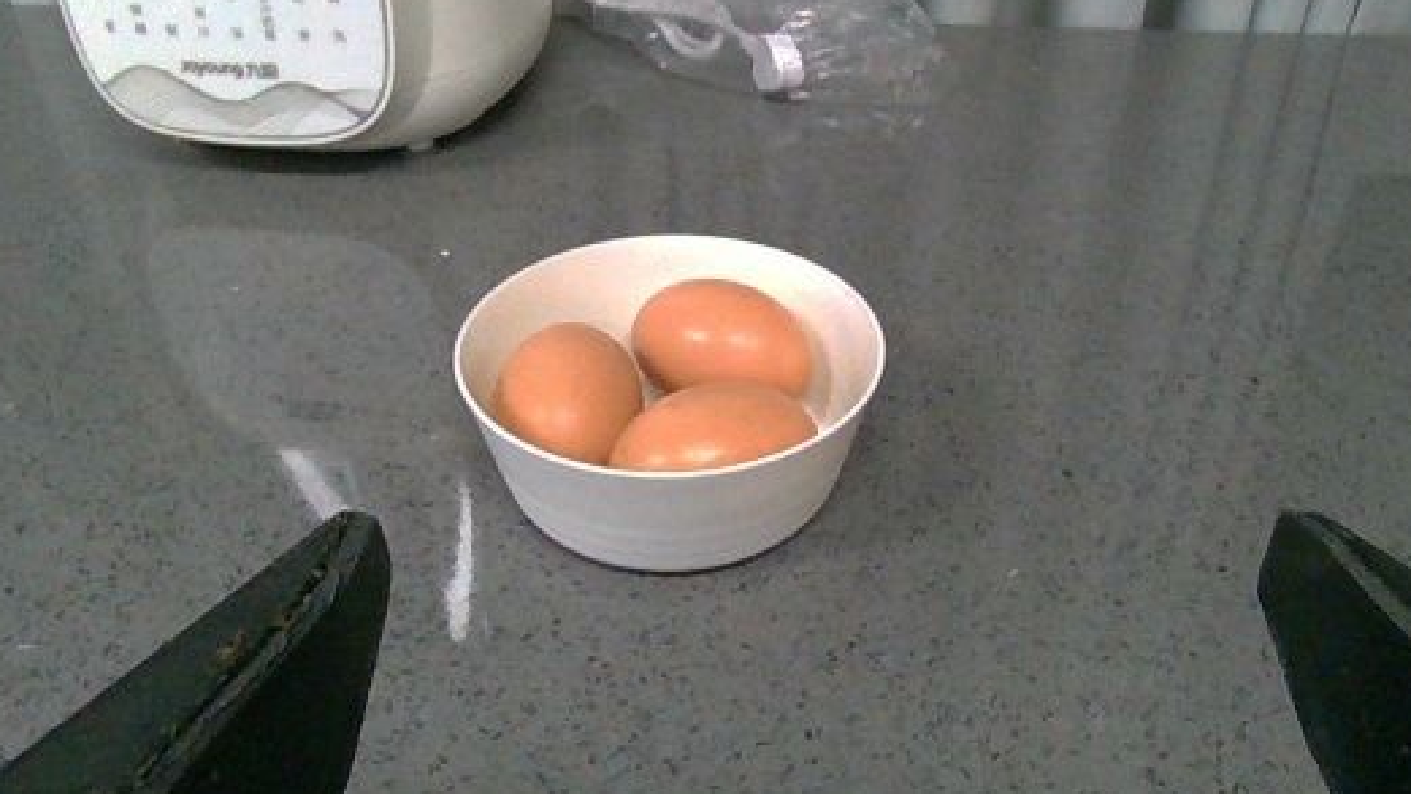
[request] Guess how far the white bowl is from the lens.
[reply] 10.5 inches
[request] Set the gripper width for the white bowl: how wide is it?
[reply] 4.3 inches
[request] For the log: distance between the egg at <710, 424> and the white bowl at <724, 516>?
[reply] 0.9 inches
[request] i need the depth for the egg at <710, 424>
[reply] 10.8 inches
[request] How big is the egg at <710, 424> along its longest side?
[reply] 2.0 inches
